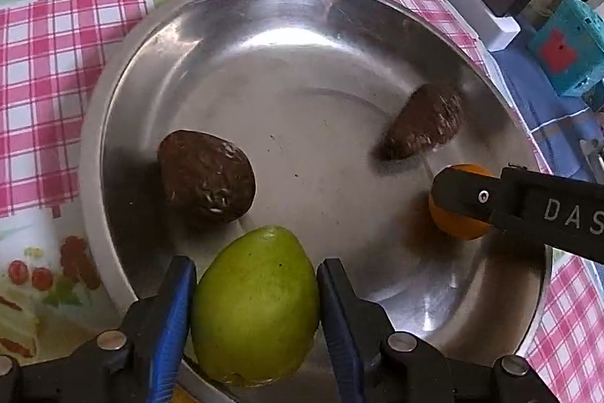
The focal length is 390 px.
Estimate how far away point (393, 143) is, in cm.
19.1
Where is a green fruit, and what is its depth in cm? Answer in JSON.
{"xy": [257, 294], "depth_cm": 9.7}
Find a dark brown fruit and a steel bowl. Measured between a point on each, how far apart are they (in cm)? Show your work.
Dark brown fruit: pixel (207, 177), depth ~ 13.7 cm
Steel bowl: pixel (299, 68), depth ~ 20.9 cm
Offset across the image ~ 7.1 cm
Depth offset = 20.9 - 13.7 = 7.2 cm
Distance = sqrt(offset across the image**2 + depth offset**2) = sqrt(7.1**2 + 7.2**2) = 10.1 cm
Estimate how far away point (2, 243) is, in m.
0.13
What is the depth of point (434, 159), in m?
0.21
